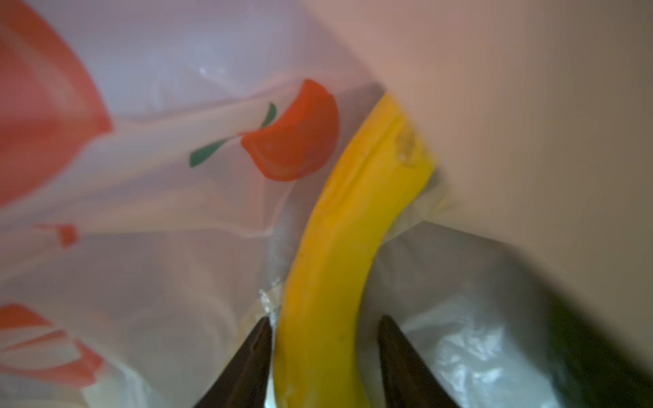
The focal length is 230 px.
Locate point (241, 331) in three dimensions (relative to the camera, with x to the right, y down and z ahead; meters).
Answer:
(-0.041, 0.063, 0.115)

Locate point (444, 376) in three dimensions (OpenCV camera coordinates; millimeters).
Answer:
(49, 68, 92)

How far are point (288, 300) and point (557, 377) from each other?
104mm

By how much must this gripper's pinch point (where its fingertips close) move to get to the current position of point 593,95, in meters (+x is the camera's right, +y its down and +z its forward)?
(0.103, -0.087, -0.008)

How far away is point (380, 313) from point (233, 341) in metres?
0.075

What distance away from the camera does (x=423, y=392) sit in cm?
5.8

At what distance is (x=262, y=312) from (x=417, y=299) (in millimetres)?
74

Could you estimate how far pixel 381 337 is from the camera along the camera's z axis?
0.287ft

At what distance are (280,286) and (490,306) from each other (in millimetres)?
91

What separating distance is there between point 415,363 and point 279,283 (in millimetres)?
67

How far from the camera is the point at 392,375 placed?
0.077 meters

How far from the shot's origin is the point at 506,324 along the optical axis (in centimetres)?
9.1

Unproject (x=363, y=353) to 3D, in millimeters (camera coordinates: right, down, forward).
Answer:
(18, 66, 103)

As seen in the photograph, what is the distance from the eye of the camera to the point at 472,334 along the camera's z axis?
9.4 cm

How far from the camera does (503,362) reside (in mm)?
91

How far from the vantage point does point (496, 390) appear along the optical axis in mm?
90

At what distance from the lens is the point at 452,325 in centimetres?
9.6

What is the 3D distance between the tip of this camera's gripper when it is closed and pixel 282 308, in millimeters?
18

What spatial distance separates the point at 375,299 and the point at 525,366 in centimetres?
5.9

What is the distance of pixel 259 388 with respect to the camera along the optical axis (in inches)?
3.05
